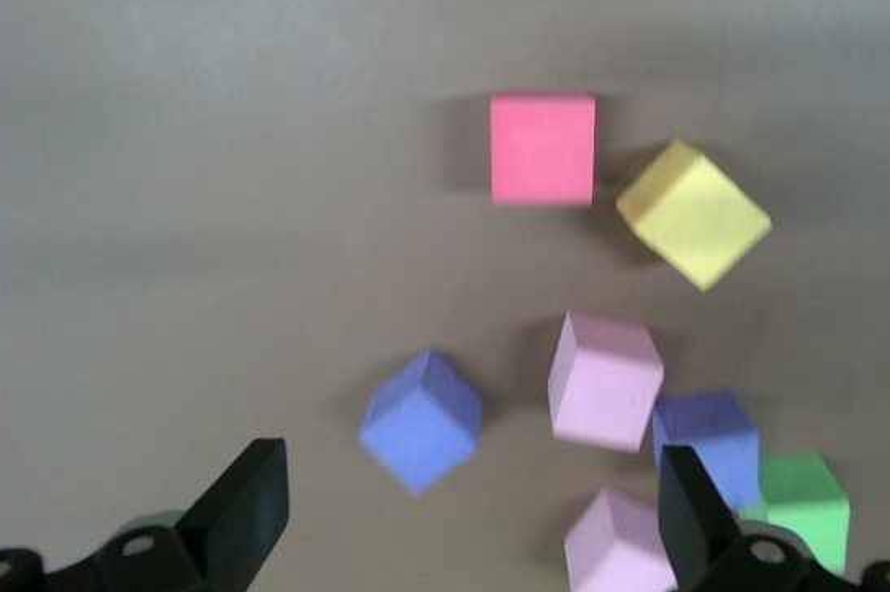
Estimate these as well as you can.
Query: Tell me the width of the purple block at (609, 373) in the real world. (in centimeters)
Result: About 8 centimeters.
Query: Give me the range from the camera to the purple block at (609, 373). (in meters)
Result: About 0.41 meters.
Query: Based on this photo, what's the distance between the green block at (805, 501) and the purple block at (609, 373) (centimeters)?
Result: About 19 centimeters.
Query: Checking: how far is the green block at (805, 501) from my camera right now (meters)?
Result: About 0.46 meters.
